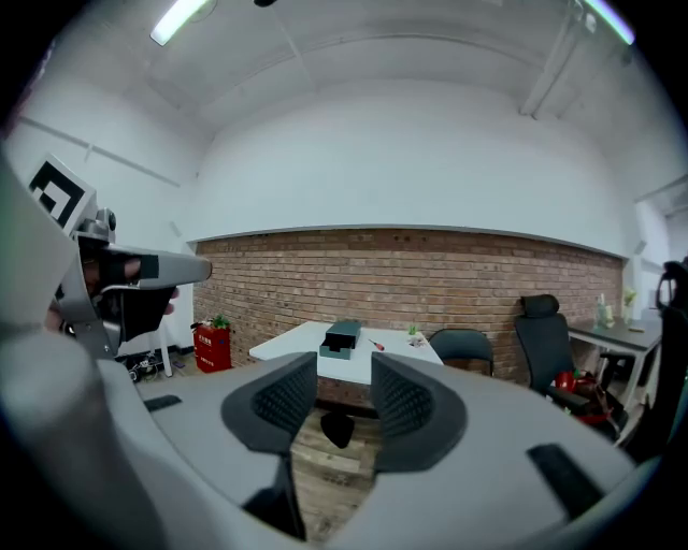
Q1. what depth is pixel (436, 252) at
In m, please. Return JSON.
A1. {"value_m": 0.984}

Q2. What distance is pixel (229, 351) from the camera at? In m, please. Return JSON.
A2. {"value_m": 1.350}

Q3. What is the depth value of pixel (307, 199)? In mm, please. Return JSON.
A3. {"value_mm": 1075}

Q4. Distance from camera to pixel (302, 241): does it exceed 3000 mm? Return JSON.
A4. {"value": false}

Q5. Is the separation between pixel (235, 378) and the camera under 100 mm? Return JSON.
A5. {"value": true}

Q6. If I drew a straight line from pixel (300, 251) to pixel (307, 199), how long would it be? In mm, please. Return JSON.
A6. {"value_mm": 395}

